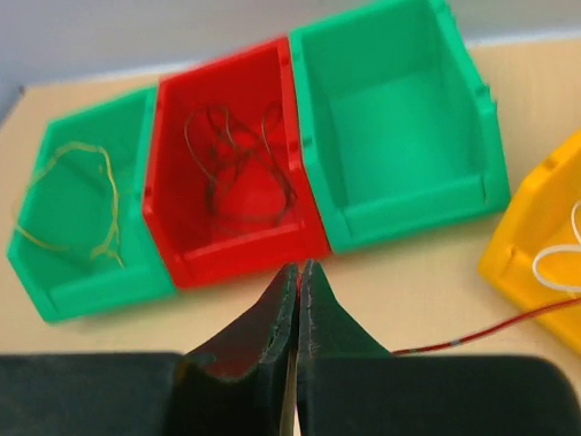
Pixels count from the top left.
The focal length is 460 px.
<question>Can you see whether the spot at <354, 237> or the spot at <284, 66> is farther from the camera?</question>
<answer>spot at <284, 66></answer>
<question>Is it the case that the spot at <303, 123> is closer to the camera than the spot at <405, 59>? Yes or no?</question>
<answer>yes</answer>
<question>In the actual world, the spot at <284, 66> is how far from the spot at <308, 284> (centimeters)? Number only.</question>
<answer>26.5</answer>
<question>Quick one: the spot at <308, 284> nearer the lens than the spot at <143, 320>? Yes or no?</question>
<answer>yes</answer>
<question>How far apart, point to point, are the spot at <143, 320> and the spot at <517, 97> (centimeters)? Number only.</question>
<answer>35.0</answer>
